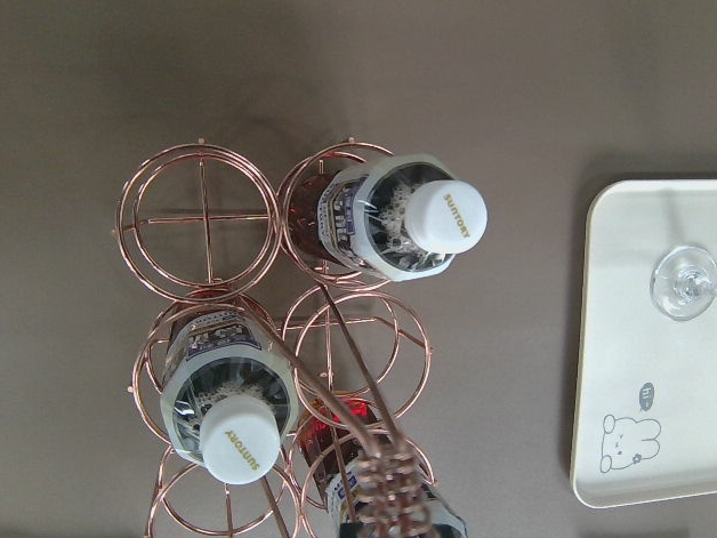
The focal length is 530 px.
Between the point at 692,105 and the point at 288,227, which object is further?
the point at 692,105

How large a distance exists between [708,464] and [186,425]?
0.529 meters

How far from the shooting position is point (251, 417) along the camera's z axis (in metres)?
0.217

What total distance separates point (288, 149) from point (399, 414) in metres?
0.238

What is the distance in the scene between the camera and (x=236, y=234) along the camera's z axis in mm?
411

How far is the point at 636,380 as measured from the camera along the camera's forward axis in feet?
1.627

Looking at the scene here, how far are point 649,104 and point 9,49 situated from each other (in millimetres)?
498

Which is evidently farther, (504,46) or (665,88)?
(665,88)

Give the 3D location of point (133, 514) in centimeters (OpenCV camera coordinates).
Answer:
(-18.3, 20.0, 43.0)

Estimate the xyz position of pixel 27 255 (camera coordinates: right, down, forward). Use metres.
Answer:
(-0.241, -0.010, 0.386)

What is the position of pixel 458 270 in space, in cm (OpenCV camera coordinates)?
(8.4, 0.1, 44.9)

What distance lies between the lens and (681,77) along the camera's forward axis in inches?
17.96

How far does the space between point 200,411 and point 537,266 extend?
12.81 inches

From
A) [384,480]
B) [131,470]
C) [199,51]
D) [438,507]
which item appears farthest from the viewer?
[131,470]

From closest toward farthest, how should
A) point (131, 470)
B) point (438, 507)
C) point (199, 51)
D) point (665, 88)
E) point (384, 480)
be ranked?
point (384, 480), point (438, 507), point (199, 51), point (131, 470), point (665, 88)

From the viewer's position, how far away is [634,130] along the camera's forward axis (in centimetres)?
45.6

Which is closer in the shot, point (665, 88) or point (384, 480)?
point (384, 480)

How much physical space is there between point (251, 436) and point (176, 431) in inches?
2.07

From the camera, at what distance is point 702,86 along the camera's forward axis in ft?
1.513

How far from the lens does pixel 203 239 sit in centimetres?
40.7

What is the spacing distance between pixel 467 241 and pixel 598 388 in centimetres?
34.5

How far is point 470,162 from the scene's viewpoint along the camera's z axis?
0.436 meters

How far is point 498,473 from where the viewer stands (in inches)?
19.16
